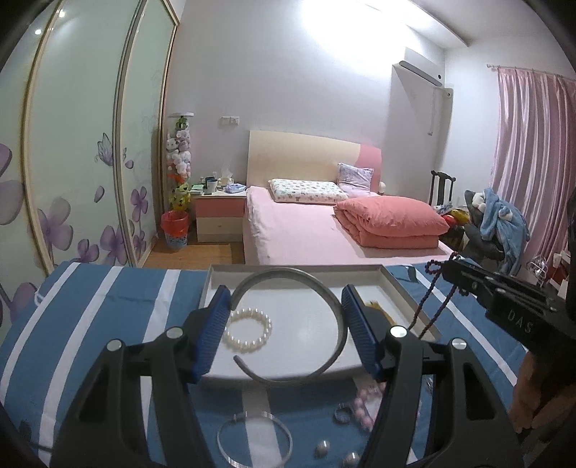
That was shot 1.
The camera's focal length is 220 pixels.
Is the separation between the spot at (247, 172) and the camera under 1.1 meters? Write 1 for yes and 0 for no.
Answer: 0
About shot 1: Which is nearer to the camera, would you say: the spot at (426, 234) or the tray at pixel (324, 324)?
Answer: tray at pixel (324, 324)
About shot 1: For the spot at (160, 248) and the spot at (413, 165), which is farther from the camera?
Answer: spot at (413, 165)
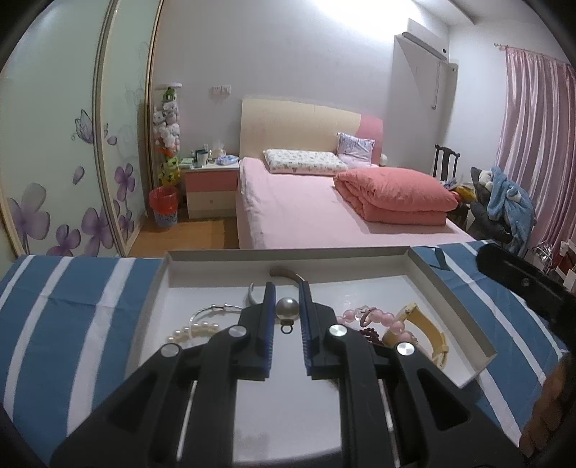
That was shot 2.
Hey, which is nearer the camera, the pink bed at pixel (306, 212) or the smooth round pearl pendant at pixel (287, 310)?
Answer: smooth round pearl pendant
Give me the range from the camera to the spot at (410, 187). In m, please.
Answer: 1.1
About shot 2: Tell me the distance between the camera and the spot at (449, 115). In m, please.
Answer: 2.1
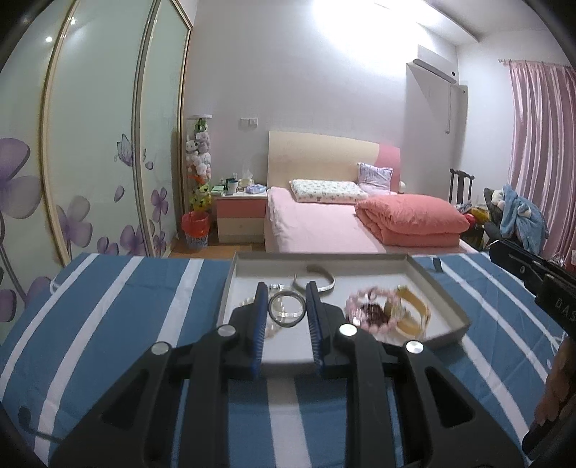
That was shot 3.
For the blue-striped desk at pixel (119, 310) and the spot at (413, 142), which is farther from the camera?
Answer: spot at (413, 142)
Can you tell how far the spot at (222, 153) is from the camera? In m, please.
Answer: 2.0
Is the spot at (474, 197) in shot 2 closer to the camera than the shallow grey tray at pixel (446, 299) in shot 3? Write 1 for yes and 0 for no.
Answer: 0
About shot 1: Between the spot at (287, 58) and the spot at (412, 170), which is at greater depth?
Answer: spot at (412, 170)
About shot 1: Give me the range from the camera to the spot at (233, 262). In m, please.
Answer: 1.7
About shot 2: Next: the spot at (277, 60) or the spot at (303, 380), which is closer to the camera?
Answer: spot at (303, 380)
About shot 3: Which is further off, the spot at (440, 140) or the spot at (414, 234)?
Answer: spot at (440, 140)
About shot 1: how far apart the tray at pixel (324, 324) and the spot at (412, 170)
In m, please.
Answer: 2.9
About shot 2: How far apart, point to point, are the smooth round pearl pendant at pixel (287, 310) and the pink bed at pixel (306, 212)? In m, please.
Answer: 1.0
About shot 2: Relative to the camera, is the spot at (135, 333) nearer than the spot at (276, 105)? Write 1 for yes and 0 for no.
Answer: 1
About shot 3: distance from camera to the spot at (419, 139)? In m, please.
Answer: 2.2
